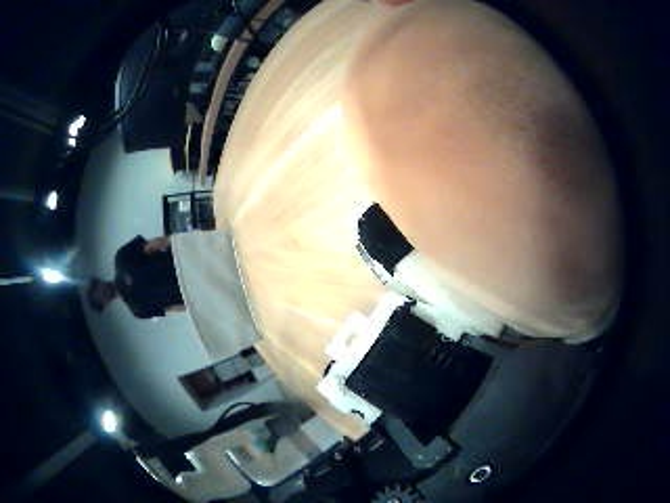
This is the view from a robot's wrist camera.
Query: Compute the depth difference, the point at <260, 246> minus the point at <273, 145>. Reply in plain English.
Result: The point at <260, 246> is farther by 73 mm.
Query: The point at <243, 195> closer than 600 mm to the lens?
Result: Yes.
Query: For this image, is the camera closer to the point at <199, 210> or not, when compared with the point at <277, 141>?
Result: No.
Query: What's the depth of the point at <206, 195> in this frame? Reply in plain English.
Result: It's roughly 2108 mm from the lens.
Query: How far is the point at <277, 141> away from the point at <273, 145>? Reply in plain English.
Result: About 11 mm.
